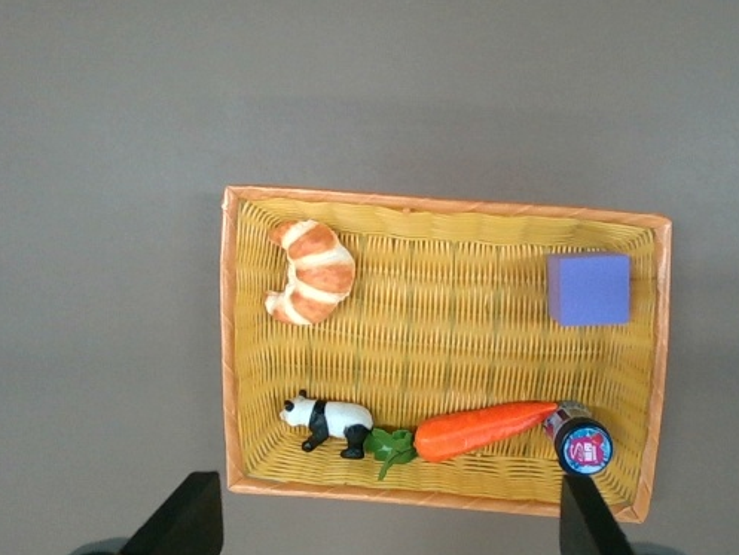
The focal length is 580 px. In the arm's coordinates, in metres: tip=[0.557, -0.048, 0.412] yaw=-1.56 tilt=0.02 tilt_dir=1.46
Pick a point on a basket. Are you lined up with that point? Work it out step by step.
Basket: at (443, 328)
Spot straight below the gripper: (425, 317)
Error right in the picture ≈ 0.018 m
Error up in the picture ≈ -0.011 m
Picture right, in the arm's axes = (cos(yaw), sin(yaw)) = (cos(-1.56), sin(-1.56)) = (0.011, -1.000)
Picture up, in the arm's axes = (-sin(yaw), cos(yaw)) = (1.000, 0.011)
Move = error right × picture right + error up × picture up = 0.018 × (0.011, -1.000) + (-0.011) × (1.000, 0.011) = (-0.011, -0.018) m
Target = tip + move = (0.557, -0.048) + (-0.011, -0.018) = (0.546, -0.066) m
Distance to move = √((-0.011)² + (-0.018)²) = 0.021 m
Lined up (within 0.02 m)? 0.021 ≥ 0.02, so no
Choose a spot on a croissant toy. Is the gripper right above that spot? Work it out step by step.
Croissant toy: at (321, 268)
Spot straight below the gripper: (425, 317)
Error right in the picture ≈ -0.091 m
Error up in the picture ≈ 0.053 m
Picture right, in the arm's axes = (cos(yaw), sin(yaw)) = (cos(-1.56), sin(-1.56)) = (0.011, -1.000)
Picture up, in the arm's axes = (-sin(yaw), cos(yaw)) = (1.000, 0.011)
Move = error right × picture right + error up × picture up = -0.091 × (0.011, -1.000) + 0.053 × (1.000, 0.011) = (0.052, 0.092) m
Target = tip + move = (0.557, -0.048) + (0.052, 0.092) = (0.609, 0.044) m
Distance to move = √(0.052² + 0.092²) = 0.106 m
Lined up (within 0.02 m)? 0.106 ≥ 0.02, so no
